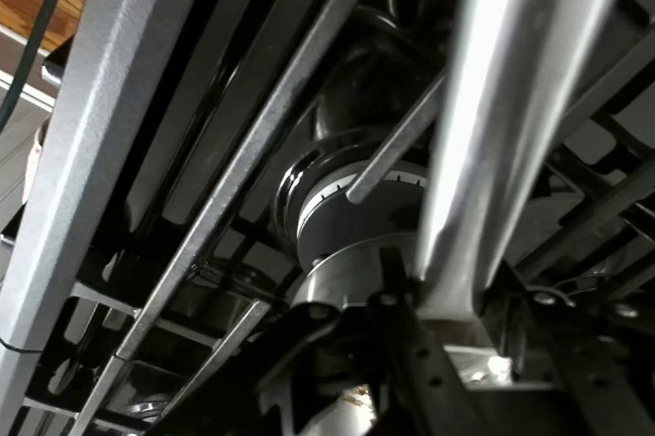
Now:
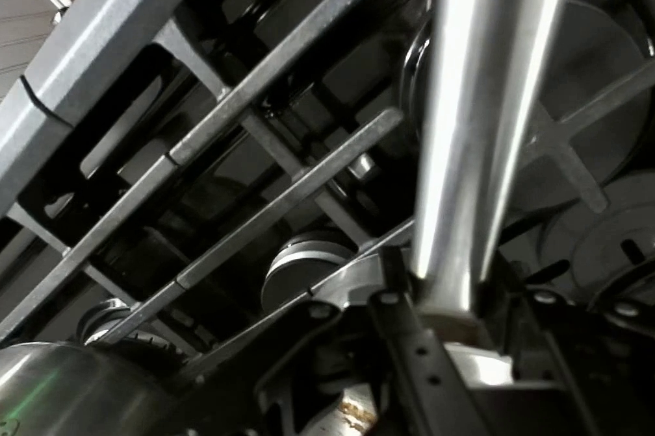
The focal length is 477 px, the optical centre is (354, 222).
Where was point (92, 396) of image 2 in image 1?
out of view
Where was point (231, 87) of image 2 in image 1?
[139, 306]
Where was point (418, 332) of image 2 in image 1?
on the gripper
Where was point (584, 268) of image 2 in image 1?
hidden
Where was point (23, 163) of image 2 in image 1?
[16, 379]
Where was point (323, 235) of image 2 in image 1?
hidden
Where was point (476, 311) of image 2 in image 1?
moved
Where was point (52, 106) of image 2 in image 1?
[19, 346]
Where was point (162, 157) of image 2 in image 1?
[112, 355]
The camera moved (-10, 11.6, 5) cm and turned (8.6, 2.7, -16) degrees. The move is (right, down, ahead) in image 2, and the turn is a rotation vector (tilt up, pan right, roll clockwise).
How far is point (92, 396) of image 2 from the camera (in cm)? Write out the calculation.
Match in image 1: out of view, so can't triangulate
Depth by eye ≈ 27.9 cm
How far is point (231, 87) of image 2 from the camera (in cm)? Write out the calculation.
Match in image 1: (139, 306)
Lens distortion: small
Corrected for the turn = (139, 306) rotated by (-8.6, -2.7, 16) degrees = (79, 314)
Shift in y = 314 − 87 = 227 px
Pixels from centre = 314 − 222 = 92 px
Depth = (focal length × move down − pixels from centre × move ahead) ÷ shift = (477 × 11.6 − 92 × 5) ÷ 227 = (5533.2 − 460) ÷ 227 = 5073.2 ÷ 227 = 22.3 cm
